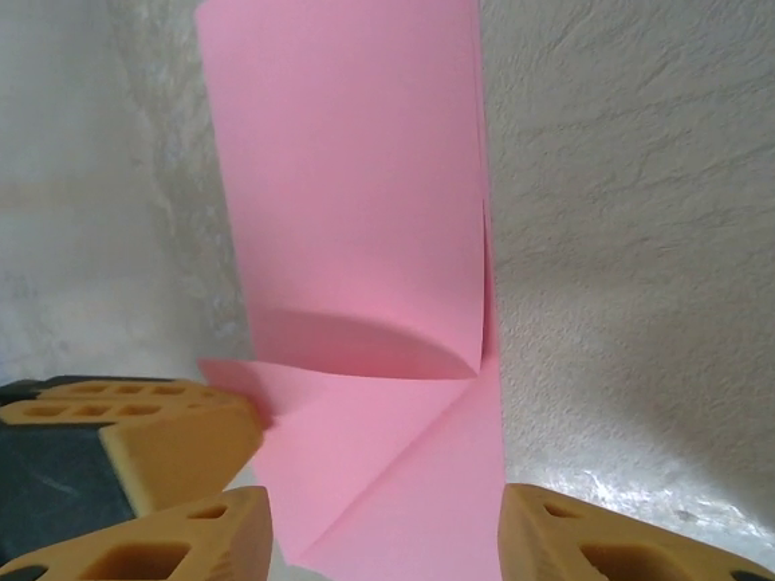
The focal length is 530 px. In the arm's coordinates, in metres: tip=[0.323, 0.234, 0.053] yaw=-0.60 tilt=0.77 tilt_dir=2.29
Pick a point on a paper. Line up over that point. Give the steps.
Paper: pixel (346, 101)
Where the gripper would land: (508, 427)
Gap right in the image ≈ -0.049 m
Gap up in the image ≈ 0.073 m
Image right, in the arm's axes = (cos(yaw), sin(yaw)) = (cos(-0.60), sin(-0.60)) = (0.825, -0.565)
Image up, in the arm's axes = (-sin(yaw), cos(yaw)) = (0.565, 0.825)
Move = gap right × image right + gap up × image up = -0.049 × (0.825, -0.565) + 0.073 × (0.565, 0.825) = (0.001, 0.088) m
Goal = tip + move = (0.323, 0.234) + (0.001, 0.088) = (0.324, 0.322) m
Length of the move = √(0.001² + 0.088²) = 0.088 m
Already lined up (within 0.02 m)? 0.088 ≥ 0.02, so no
